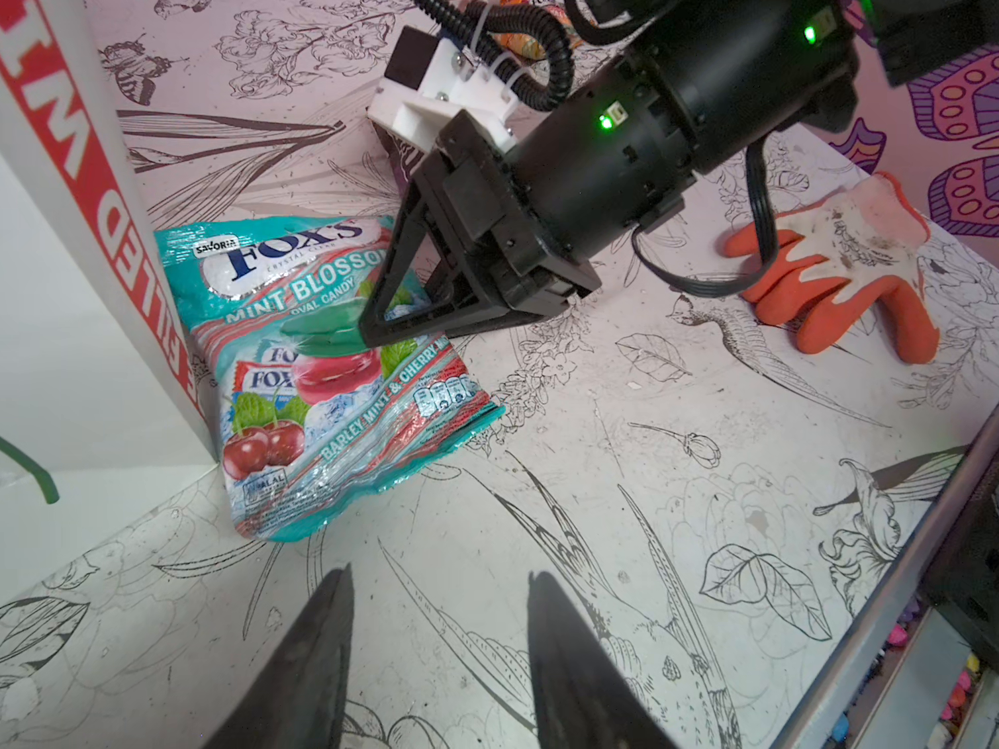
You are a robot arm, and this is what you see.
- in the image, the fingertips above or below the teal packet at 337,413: below
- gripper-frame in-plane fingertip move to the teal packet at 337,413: left 46 millimetres; down 27 millimetres
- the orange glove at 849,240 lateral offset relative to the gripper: right 328 millimetres
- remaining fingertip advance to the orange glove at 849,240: 290 millimetres
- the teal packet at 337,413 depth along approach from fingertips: 101 millimetres
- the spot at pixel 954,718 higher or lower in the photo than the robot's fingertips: lower
